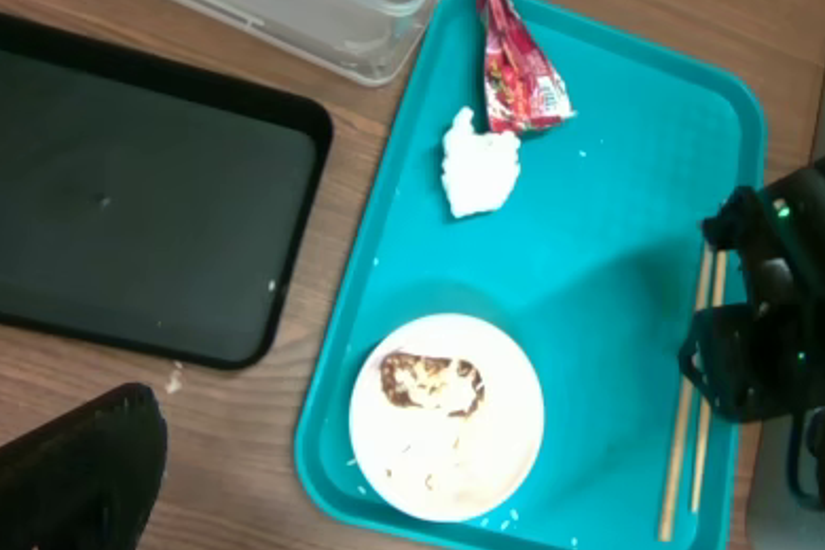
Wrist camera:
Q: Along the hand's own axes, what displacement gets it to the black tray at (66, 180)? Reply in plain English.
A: In the end effector's own frame, reaching the black tray at (66, 180) takes a move of 11.0 inches left, 4.9 inches down and 12.9 inches forward.
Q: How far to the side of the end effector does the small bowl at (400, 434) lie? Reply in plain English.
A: The TCP must translate sideways to align with the small bowl at (400, 434), by 2.3 inches left.
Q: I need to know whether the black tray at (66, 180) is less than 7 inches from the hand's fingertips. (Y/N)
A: N
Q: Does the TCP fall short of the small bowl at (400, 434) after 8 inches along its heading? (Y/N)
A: Y
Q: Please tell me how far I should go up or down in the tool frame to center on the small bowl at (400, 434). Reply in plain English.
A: Viewed through the wrist-mounted camera, the small bowl at (400, 434) is displaced vertically from the gripper's boresight by 10.3 inches down.
